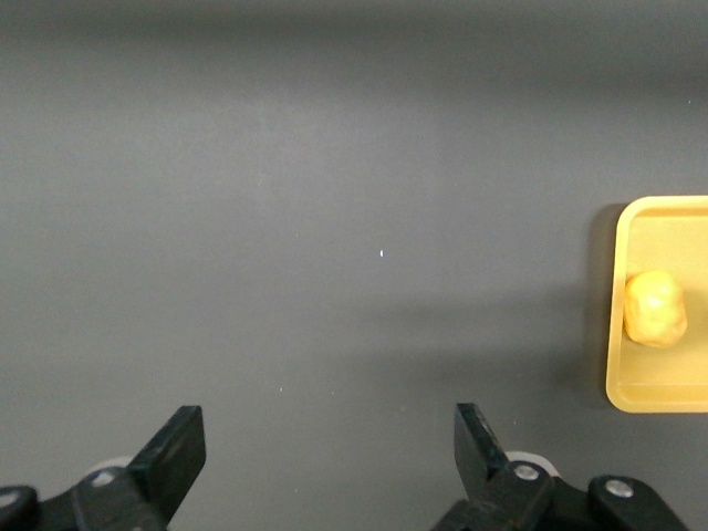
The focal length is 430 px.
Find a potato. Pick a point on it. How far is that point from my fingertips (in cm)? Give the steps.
Where the fingertips would meet: at (330, 432), depth ≈ 16.4 cm
Potato: at (655, 310), depth ≈ 48.1 cm
Forward = object depth − fingertip depth = 48.1 − 16.4 = 31.7 cm
Right of the fingertips ≈ 34.8 cm
Down from the fingertips ≈ -1.7 cm
Straight-line distance = √(forward² + right² + down²) = √(31.7² + 34.8² + (-1.7)²) = 47.1 cm
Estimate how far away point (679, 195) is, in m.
0.520
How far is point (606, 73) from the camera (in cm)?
50.3
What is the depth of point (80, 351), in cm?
55.6
